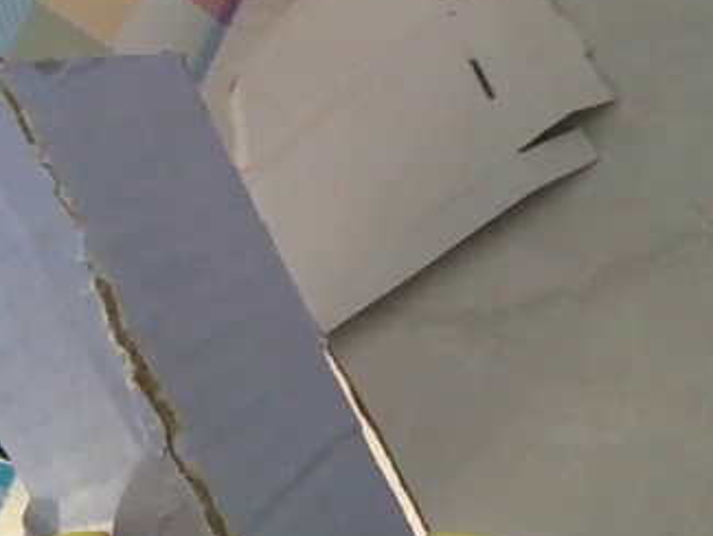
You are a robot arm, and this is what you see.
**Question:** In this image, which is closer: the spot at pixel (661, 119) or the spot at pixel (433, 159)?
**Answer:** The spot at pixel (661, 119).

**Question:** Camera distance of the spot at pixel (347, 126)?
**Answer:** ~612 millimeters.

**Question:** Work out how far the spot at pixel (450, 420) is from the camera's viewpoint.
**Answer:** ~476 millimeters.

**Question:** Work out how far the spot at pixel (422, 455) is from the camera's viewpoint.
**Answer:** ~481 millimeters.

